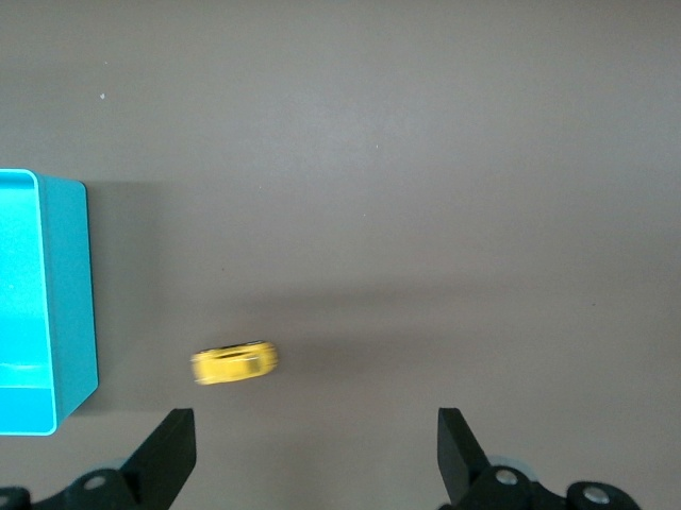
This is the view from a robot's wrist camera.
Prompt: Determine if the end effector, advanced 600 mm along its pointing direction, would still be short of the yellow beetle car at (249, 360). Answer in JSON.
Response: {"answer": false}

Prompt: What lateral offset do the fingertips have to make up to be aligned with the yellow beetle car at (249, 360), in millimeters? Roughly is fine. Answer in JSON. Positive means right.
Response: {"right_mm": -120}

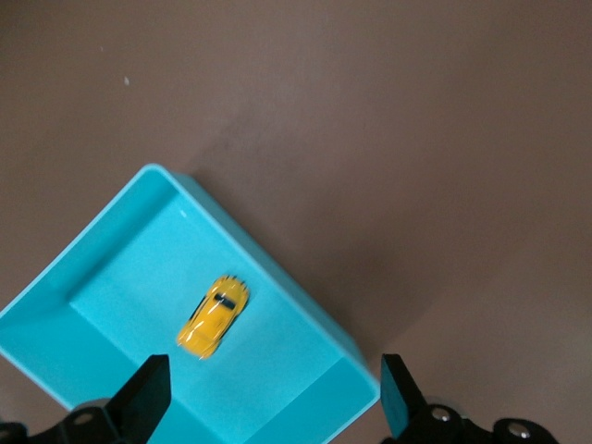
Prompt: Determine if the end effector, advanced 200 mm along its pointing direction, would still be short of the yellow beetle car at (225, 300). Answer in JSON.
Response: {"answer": true}

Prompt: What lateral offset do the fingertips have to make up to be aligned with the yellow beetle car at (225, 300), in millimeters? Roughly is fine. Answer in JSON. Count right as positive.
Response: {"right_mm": -75}

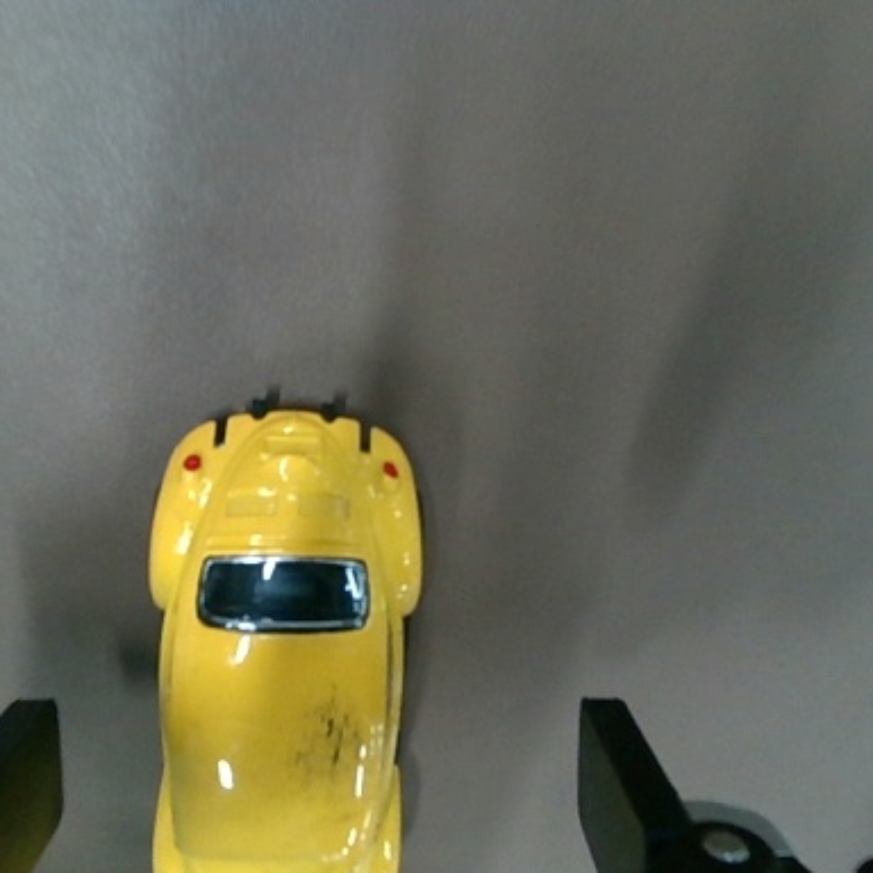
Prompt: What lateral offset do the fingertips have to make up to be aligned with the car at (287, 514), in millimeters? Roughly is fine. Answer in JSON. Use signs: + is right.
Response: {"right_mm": -3}

